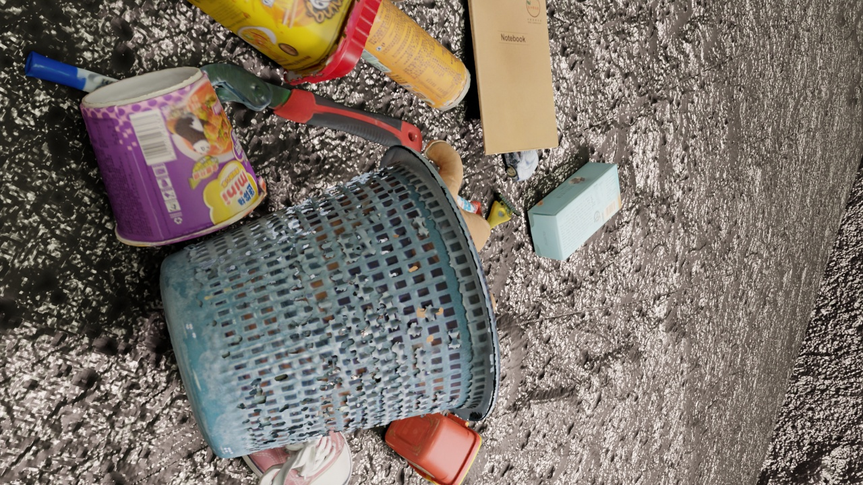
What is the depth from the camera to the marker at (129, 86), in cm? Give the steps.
Edges: (26, 59), (203, 76)
True span parallel to the image plane ≈ 13.4 cm
Span in the image = √((203 - 26)² + (76 - 59)²) = 178 px
Focal length ≈ 620 px
Depth = focal length × true span / span in the image = 620 × 13.4 / 178 = 46.7 cm
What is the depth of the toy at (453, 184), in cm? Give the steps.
Edges: (388, 149), (488, 239)
True span parallel to the image plane ≈ 14.5 cm
Span in the image = √((488 - 388)² + (239 - 149)²) = 135 px
Depth = focal length × true span / span in the image = 620 × 14.5 / 135 = 66.6 cm
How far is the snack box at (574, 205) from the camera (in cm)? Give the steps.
Edges: (533, 244), (618, 175)
True span parallel to the image plane ≈ 16.1 cm
Span in the image = √((618 - 533)² + (244 - 175)²) = 109 px
Depth = focal length × true span / span in the image = 620 × 16.1 / 109 = 91.6 cm
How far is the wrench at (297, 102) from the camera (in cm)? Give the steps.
Edges: (207, 76), (423, 140)
True span parallel to the image plane ≈ 21.0 cm
Span in the image = √((423 - 207)² + (140 - 76)²) = 225 px
Depth = focal length × true span / span in the image = 620 × 21.0 / 225 = 57.9 cm
